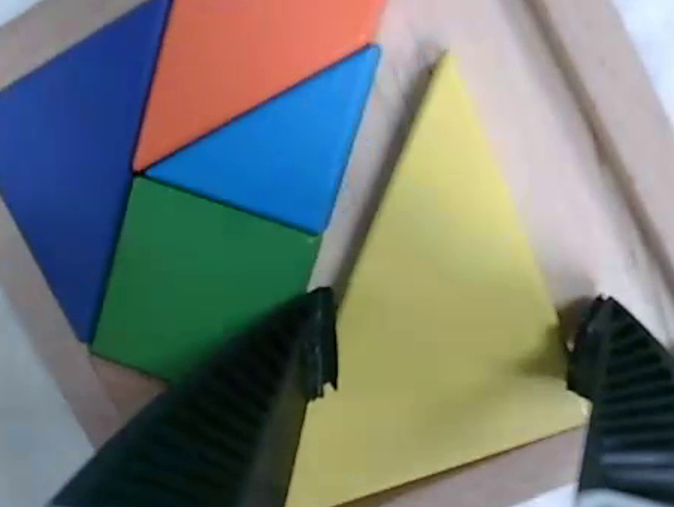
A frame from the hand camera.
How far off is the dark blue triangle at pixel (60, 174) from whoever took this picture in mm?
153
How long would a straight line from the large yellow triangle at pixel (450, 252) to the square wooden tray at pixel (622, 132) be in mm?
42
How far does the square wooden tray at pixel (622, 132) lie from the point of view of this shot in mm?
132
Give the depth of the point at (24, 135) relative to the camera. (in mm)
153
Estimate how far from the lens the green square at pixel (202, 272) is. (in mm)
150
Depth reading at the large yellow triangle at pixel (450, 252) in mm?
141
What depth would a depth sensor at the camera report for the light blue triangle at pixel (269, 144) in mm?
142
